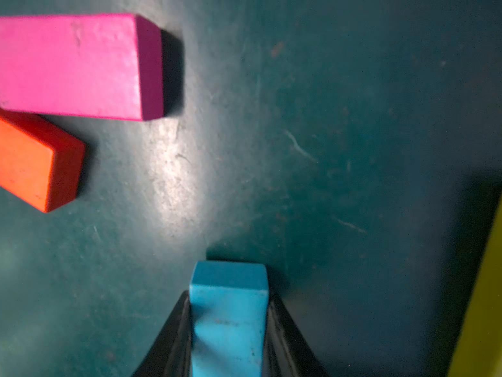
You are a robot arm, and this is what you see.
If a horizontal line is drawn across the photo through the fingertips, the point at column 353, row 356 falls below it.
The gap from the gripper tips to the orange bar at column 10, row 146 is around 109 millimetres.
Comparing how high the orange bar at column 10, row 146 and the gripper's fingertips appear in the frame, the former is higher.
